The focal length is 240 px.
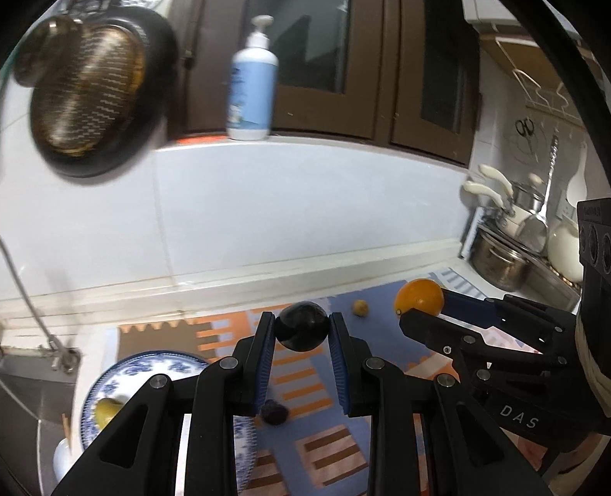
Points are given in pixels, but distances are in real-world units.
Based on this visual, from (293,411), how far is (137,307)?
276 millimetres

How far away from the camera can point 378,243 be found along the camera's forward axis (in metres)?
0.456

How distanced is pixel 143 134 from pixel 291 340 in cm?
26.5

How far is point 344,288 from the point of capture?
16.85 inches

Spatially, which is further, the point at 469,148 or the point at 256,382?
the point at 469,148

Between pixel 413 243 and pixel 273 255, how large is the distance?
1.078ft

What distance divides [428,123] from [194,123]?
1.582 ft

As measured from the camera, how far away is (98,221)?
0.752 feet

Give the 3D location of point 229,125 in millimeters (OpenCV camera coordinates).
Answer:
(-100, -165, 276)

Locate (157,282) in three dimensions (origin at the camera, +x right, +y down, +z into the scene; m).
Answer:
(-0.226, 0.051, 0.309)

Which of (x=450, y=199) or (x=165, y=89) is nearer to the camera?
(x=165, y=89)

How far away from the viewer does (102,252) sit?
0.249 m

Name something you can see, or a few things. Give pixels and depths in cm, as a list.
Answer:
- dark plum (302, 326): 10.7 cm
- mat (327, 413): 22.1 cm
- dark berry (274, 413): 19.9 cm

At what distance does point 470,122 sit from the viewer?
1.601 ft

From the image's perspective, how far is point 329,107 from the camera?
1.169ft

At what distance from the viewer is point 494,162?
494mm

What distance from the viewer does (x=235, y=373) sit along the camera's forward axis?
0.069m

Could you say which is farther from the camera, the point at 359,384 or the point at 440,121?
the point at 440,121
